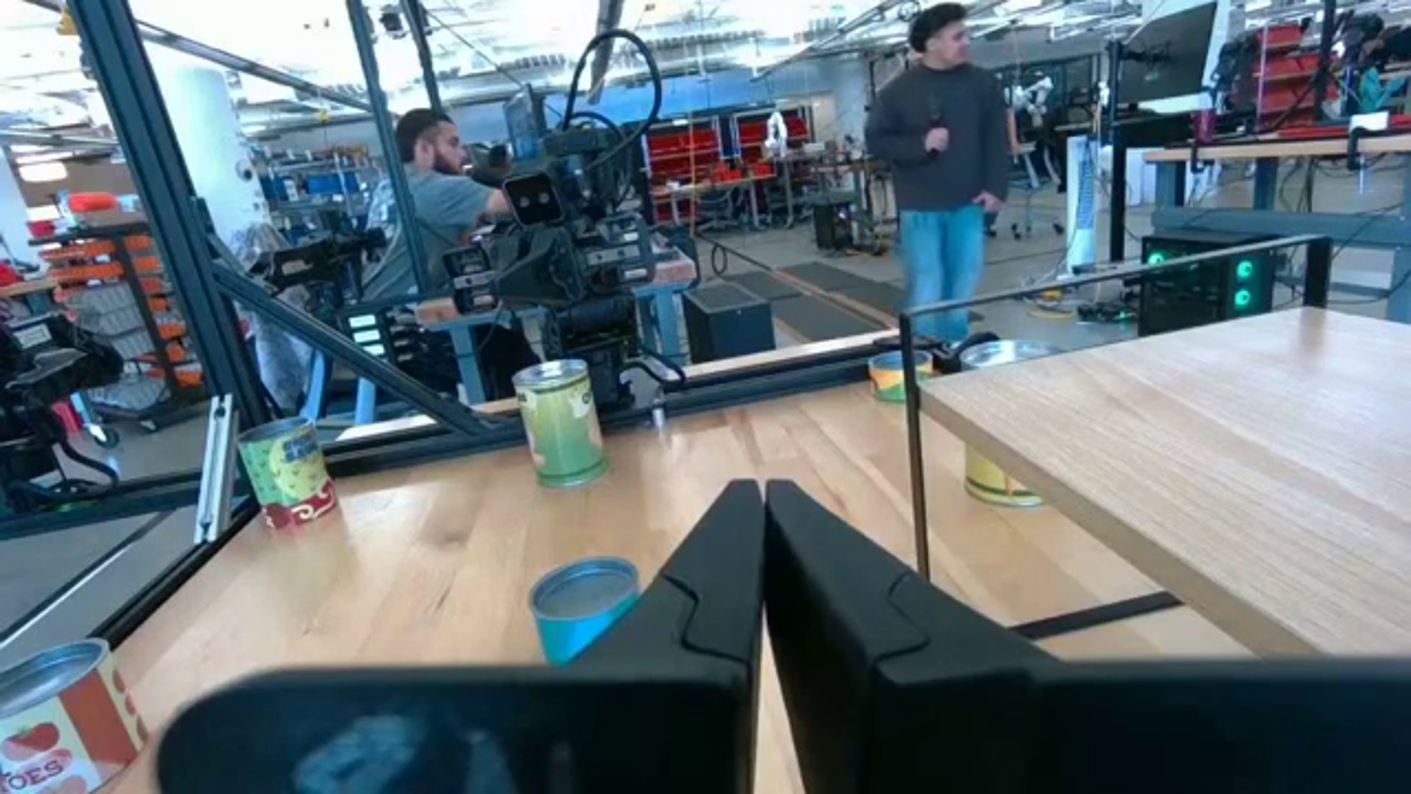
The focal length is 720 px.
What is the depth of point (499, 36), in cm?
374.9
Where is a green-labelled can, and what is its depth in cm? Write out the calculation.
Pixel: (556, 409)
Edges: (548, 362), (572, 485)
Size in the image = √((572 − 548)² + (485 − 362)²) = 125 px
Physical size ≈ 11.3 cm
Distance = focal length × physical size ÷ size in the image = 720 × 11.3 ÷ 125 = 65.1 cm
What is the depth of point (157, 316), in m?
4.039
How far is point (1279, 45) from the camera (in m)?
3.243
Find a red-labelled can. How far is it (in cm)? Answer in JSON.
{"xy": [71, 724], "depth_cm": 35.3}
